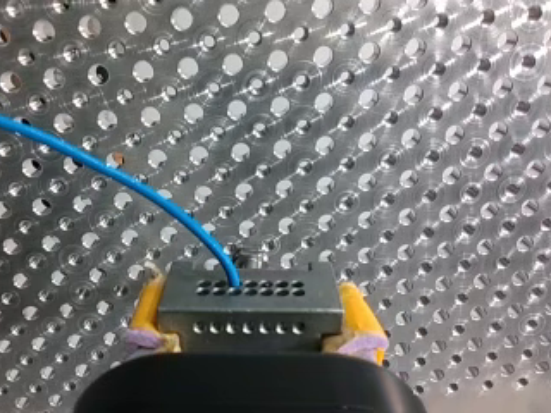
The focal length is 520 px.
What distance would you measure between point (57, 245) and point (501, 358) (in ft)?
0.821

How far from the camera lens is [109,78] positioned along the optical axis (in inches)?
9.06

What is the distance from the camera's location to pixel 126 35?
0.224 m

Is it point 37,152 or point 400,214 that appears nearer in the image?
point 37,152

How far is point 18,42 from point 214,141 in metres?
0.095

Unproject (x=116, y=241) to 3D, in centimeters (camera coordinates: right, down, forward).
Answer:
(-8.1, 1.8, 25.9)

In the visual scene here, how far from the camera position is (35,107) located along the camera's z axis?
0.769 ft

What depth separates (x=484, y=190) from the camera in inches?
10.23

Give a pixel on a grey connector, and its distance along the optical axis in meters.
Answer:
(248,319), 0.124 meters

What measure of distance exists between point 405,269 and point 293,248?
6.0 centimetres

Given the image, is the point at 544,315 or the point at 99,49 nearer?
the point at 99,49

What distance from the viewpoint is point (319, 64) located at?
0.234 m

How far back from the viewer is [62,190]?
0.248 m

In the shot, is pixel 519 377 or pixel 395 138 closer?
pixel 395 138

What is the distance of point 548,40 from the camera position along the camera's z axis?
23.6cm

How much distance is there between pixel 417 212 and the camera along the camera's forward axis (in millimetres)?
262

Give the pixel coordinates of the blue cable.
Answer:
(92,162)

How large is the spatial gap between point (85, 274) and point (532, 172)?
22.9cm

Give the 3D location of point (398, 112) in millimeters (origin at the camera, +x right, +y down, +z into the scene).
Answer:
(56, -43, 244)
